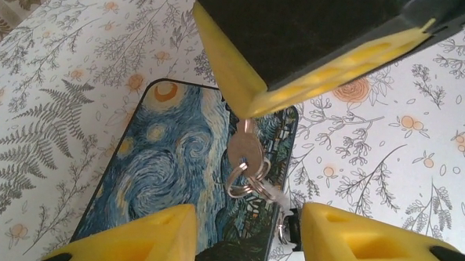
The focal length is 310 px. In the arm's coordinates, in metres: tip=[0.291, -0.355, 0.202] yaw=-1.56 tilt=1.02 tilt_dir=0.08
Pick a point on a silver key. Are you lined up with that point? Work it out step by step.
Silver key: at (245, 150)
Spot straight below the gripper: (269, 257)
Gap right in the image ≈ -0.002 m
Gap up in the image ≈ 0.024 m
Image right, in the arm's axes = (cos(yaw), sin(yaw)) = (cos(-1.56), sin(-1.56)) = (0.011, -1.000)
Image up, in the arm's axes = (-sin(yaw), cos(yaw)) = (1.000, 0.011)
Move = gap right * image right + gap up * image up = -0.002 * (0.011, -1.000) + 0.024 * (1.000, 0.011) = (0.024, 0.002) m
Goal = tip + move = (0.291, -0.355) + (0.024, 0.002) = (0.315, -0.353) m
Length of the move = sqrt(0.024^2 + 0.002^2) = 0.024 m
Lined up (within 0.02 m)? 0.024 >= 0.02, so no
